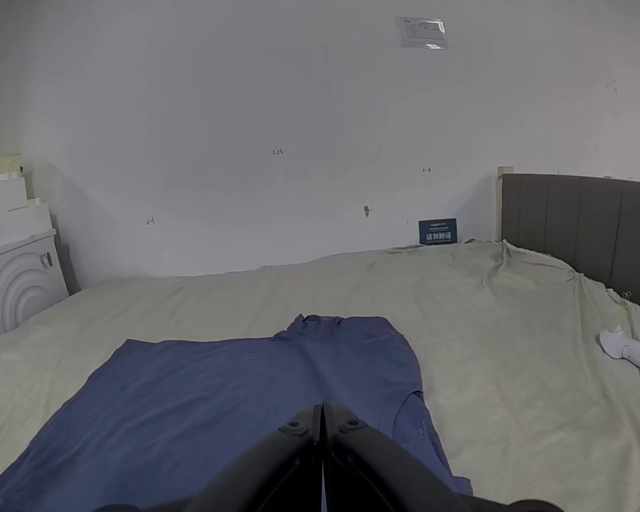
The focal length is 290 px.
Question: Let me check the distance from the spot at pixel (183, 204) to the spot at pixel (570, 232).
A: 1078.9 centimetres
B: 144.9 centimetres
C: 552.5 centimetres
D: 282.9 centimetres
Answer: B

Question: Which one is closer up, the spot at pixel (570, 232) or the spot at pixel (197, 424)?
A: the spot at pixel (197, 424)
B: the spot at pixel (570, 232)
Answer: A

Question: In the actual world, the spot at pixel (526, 231) is how far from the spot at pixel (490, 69)?
A: 110.9 centimetres
B: 77.7 centimetres
C: 54.5 centimetres
D: 158.2 centimetres
Answer: B

Question: what depth is the spot at pixel (183, 204) at
A: 121.0 centimetres
B: 60.6 centimetres
C: 483.1 centimetres
D: 241.8 centimetres
Answer: A

Question: Which sits in front relative to the camera, the spot at pixel (141, 363) or the spot at pixel (526, 231)?
A: the spot at pixel (526, 231)
B: the spot at pixel (141, 363)
Answer: B

Question: What depth does the camera see the spot at pixel (386, 143) at?
A: 113.6 centimetres
B: 25.7 centimetres
C: 12.2 centimetres
D: 54.1 centimetres
Answer: A

Question: How far does the camera sit from the spot at pixel (490, 69)?
A: 102.3 centimetres
B: 52.5 centimetres
Answer: A

